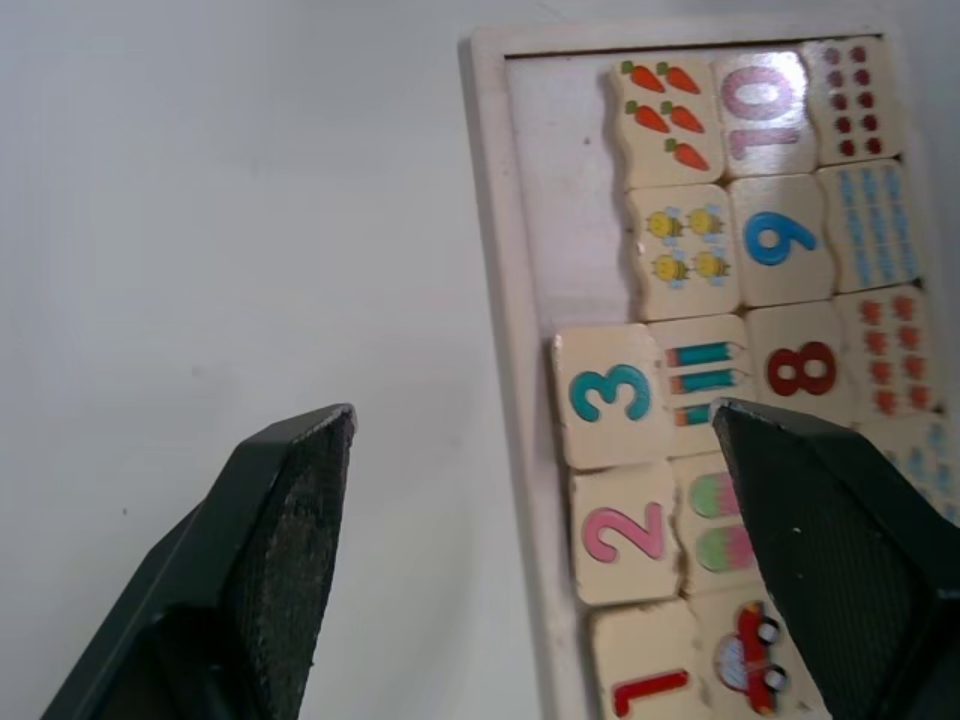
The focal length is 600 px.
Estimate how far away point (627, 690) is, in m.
0.15
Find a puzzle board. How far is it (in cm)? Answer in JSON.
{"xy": [621, 246], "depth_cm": 16.2}
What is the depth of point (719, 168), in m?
0.16
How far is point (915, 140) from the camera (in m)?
0.17
